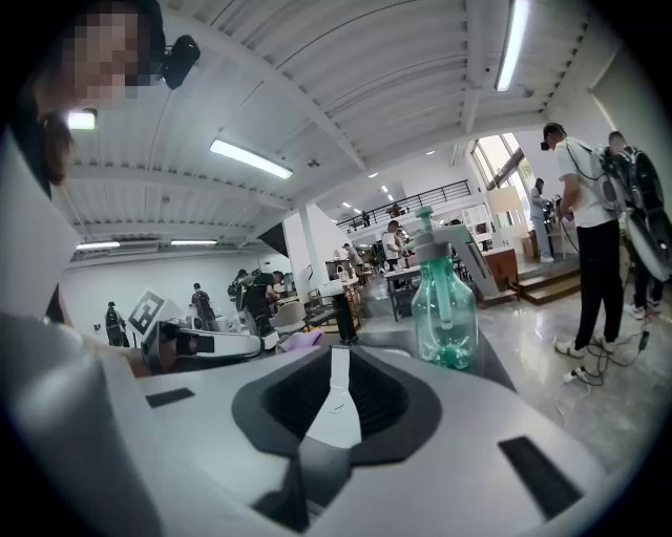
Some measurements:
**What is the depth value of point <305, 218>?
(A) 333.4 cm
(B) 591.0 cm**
(A)

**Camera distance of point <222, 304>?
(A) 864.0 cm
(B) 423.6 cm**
(B)

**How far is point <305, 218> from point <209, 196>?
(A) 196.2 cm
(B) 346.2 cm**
(A)

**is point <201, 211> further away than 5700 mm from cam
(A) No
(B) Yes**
(A)

